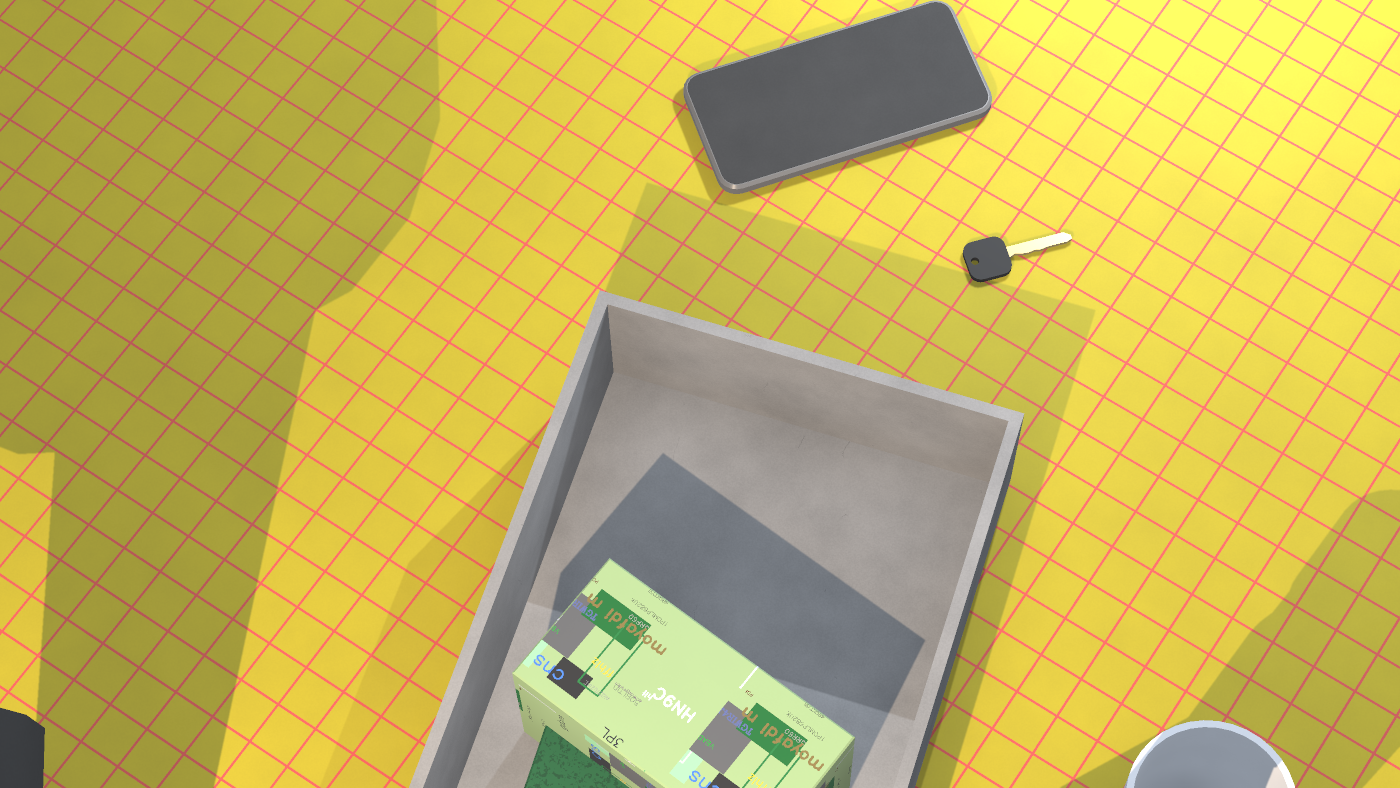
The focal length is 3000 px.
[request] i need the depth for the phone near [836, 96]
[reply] roughly 1.48 metres
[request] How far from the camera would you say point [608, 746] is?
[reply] roughly 1.27 metres
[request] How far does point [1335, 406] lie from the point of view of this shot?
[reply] roughly 1.42 metres
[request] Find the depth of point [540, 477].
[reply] roughly 1.32 metres
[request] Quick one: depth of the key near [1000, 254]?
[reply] roughly 1.45 metres
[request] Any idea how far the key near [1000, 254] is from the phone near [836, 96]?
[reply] roughly 0.12 metres
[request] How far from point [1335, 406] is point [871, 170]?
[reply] roughly 0.25 metres
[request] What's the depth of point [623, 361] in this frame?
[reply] roughly 1.41 metres
